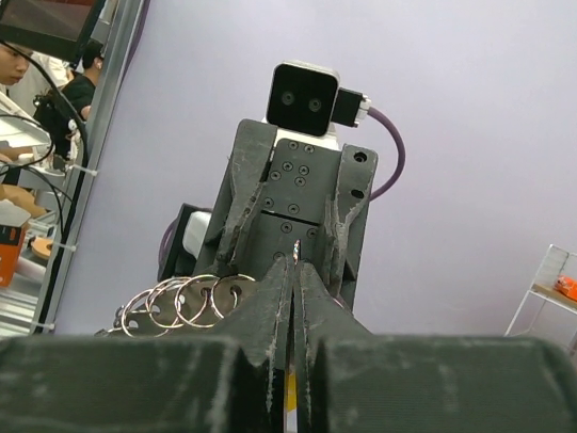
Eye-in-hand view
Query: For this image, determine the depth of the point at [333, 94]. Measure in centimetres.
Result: Approximately 25.8 centimetres.
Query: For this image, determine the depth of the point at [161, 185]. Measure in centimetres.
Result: Approximately 69.6 centimetres.
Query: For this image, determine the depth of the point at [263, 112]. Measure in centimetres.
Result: Approximately 69.2 centimetres.
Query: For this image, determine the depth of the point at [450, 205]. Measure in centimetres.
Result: Approximately 76.2 centimetres.
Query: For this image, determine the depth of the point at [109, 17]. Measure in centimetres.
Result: Approximately 63.2 centimetres.
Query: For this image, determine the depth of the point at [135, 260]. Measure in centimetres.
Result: Approximately 71.7 centimetres.
